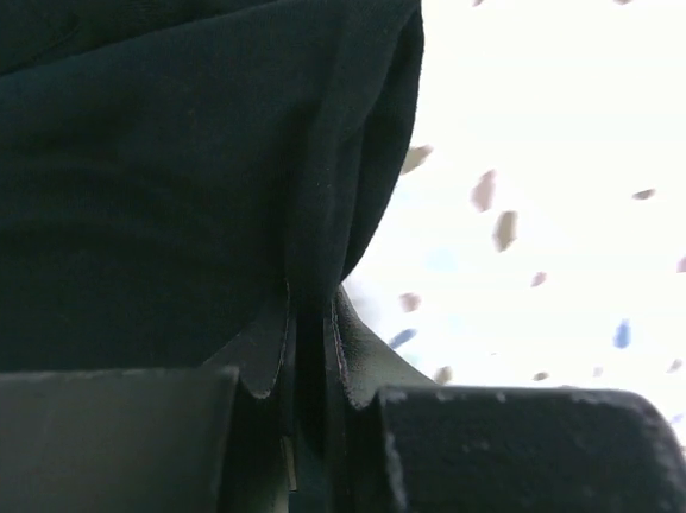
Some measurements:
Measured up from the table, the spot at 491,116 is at 0cm.
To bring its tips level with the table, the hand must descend 5cm.
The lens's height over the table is 18cm.
